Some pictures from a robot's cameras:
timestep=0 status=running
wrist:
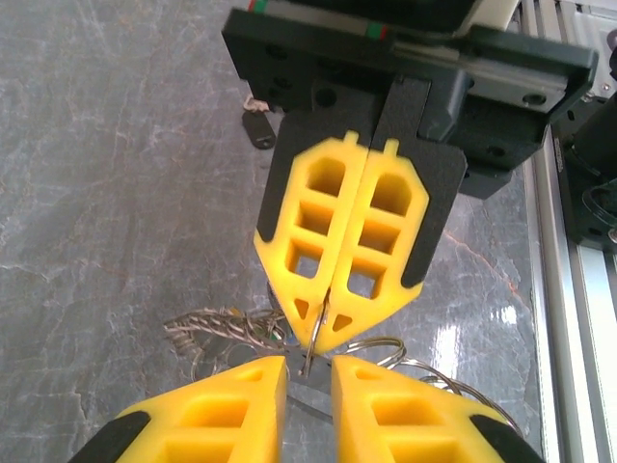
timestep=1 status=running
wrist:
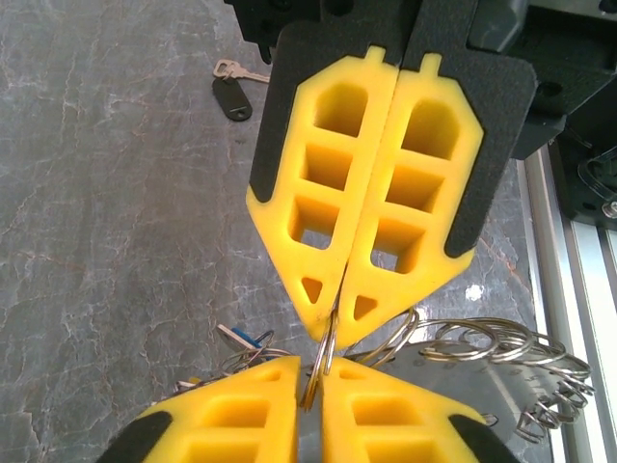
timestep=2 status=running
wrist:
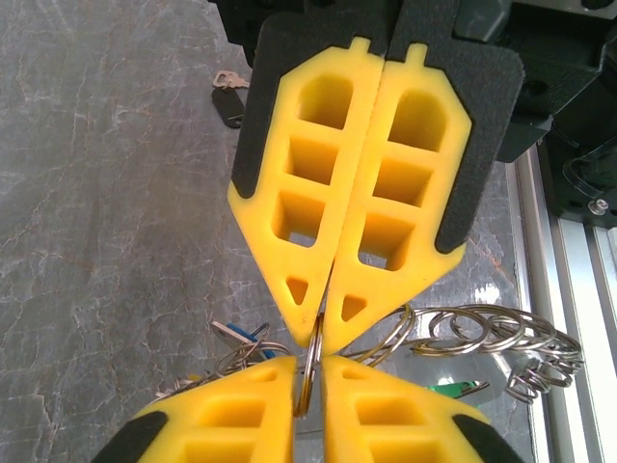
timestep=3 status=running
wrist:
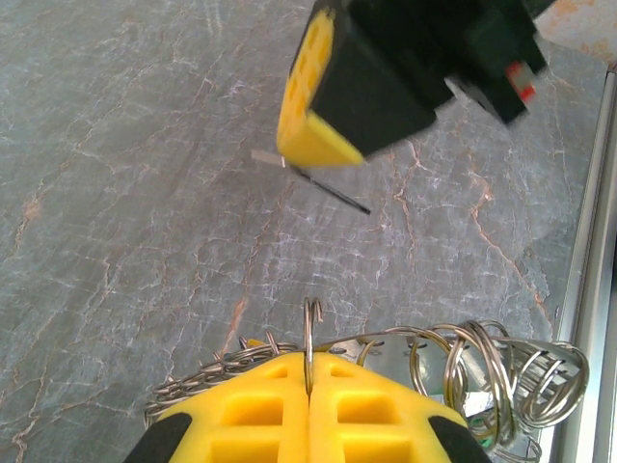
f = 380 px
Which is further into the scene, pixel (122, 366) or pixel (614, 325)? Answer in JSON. {"estimate": "pixel (614, 325)"}
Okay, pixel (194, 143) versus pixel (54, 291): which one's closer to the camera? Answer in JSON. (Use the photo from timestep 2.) {"estimate": "pixel (54, 291)"}
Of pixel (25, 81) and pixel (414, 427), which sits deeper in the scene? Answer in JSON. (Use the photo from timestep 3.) {"estimate": "pixel (25, 81)"}
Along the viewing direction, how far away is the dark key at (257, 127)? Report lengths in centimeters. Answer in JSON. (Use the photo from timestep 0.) {"estimate_cm": 34.7}
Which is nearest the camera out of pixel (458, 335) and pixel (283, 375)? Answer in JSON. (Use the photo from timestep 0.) {"estimate": "pixel (283, 375)"}
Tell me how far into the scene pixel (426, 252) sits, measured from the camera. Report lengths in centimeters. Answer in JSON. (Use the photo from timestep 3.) {"estimate_cm": 28.8}
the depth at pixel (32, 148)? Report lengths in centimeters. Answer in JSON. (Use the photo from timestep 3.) {"estimate_cm": 30.1}
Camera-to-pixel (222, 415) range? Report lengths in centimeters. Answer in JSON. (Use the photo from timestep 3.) {"estimate_cm": 6.6}
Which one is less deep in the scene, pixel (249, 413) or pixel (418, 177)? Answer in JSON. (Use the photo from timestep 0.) {"estimate": "pixel (249, 413)"}
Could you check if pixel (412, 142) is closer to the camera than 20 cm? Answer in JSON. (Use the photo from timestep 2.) {"estimate": true}
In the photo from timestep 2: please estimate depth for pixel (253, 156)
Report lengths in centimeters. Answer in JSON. {"estimate_cm": 8.1}
